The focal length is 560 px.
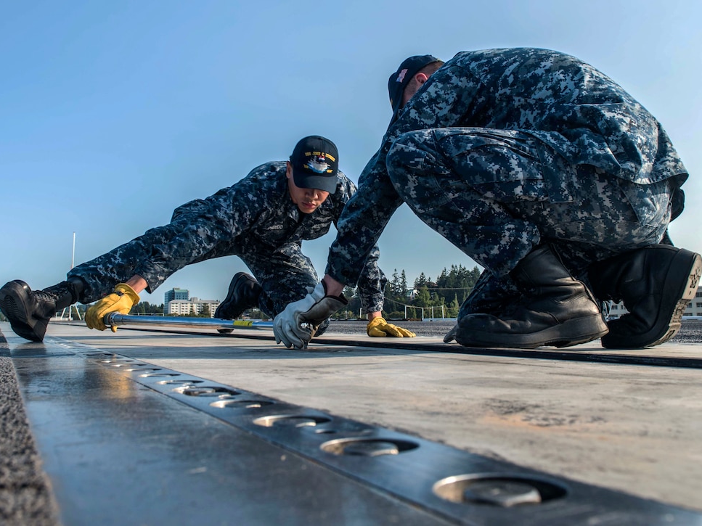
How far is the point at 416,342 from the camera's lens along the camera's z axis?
225cm

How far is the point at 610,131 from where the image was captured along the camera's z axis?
5.11 feet

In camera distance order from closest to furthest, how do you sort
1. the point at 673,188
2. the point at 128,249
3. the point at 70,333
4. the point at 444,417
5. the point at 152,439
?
the point at 152,439, the point at 444,417, the point at 673,188, the point at 128,249, the point at 70,333

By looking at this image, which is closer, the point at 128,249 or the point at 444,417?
the point at 444,417

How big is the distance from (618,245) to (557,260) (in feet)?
0.67

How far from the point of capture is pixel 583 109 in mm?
1622

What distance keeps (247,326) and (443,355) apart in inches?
40.5

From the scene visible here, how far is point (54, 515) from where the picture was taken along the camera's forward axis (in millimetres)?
319

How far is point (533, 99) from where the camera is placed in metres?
1.80

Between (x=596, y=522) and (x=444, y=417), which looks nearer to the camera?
(x=596, y=522)

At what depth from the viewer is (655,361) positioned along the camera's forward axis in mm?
1273

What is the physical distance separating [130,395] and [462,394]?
18.7 inches

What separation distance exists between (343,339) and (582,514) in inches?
84.3

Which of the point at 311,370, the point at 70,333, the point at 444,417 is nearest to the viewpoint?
the point at 444,417

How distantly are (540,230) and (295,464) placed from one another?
1444mm

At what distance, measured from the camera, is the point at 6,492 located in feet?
1.15

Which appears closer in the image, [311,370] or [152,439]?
[152,439]

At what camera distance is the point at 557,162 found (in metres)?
1.59

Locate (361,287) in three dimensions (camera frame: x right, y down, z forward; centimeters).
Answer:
(6, 14, 309)

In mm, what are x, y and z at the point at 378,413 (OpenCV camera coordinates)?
(32, 175, 652)

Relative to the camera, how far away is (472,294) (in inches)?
89.6

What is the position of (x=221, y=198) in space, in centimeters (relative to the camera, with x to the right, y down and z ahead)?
(-71, -35, 308)

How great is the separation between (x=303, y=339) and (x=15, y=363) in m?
0.89
